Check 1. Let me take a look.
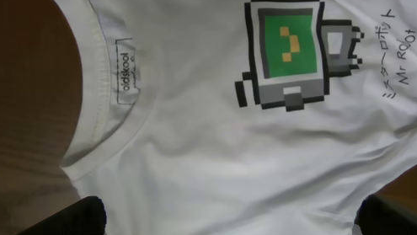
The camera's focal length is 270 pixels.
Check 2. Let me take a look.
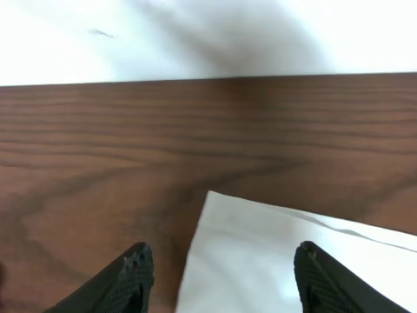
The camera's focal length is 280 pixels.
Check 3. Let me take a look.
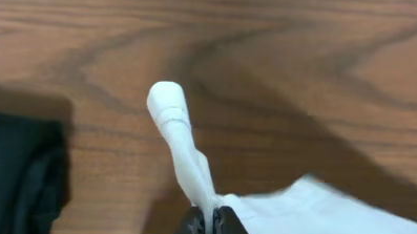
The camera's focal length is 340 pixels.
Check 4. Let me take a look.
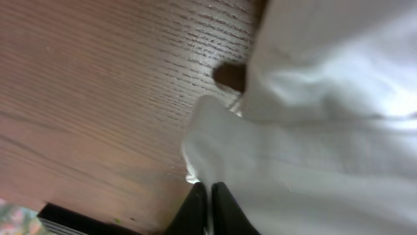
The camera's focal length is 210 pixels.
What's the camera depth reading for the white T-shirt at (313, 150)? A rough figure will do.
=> The distance from the camera to the white T-shirt at (313, 150) is 14 centimetres.
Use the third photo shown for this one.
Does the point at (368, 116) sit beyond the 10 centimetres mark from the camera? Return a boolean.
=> true
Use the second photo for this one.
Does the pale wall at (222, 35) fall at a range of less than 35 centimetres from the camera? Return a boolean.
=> true
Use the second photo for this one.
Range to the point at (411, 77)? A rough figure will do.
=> The distance from the camera to the point at (411, 77) comes out to 19 centimetres.
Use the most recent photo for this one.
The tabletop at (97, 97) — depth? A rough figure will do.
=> The distance from the camera to the tabletop at (97, 97) comes out to 15 centimetres.
